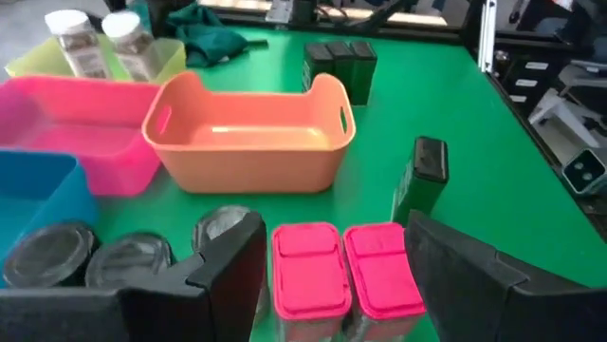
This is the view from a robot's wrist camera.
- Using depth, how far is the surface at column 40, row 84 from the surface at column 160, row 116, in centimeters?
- 17.9 centimeters
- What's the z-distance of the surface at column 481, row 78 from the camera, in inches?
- 24.0 inches
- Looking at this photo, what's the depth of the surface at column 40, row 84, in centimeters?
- 37.1 centimeters
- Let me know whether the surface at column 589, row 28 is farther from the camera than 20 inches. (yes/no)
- yes
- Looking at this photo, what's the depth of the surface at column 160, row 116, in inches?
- 13.0 inches
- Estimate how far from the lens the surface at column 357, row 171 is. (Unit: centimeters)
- 38.9 centimeters
